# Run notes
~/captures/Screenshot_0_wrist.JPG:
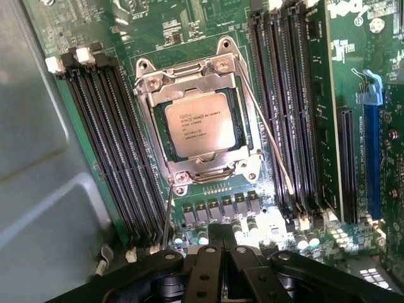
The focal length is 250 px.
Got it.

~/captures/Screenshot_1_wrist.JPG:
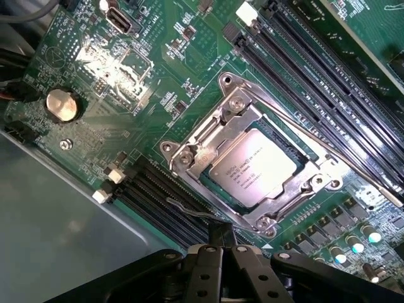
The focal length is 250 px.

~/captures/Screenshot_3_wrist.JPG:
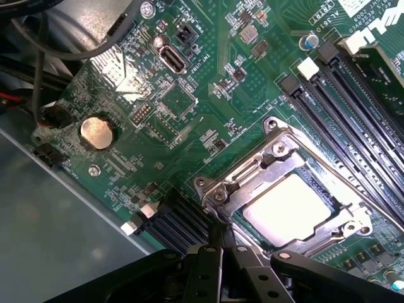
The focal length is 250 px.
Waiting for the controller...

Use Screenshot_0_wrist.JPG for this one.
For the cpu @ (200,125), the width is 4.4 centimetres.
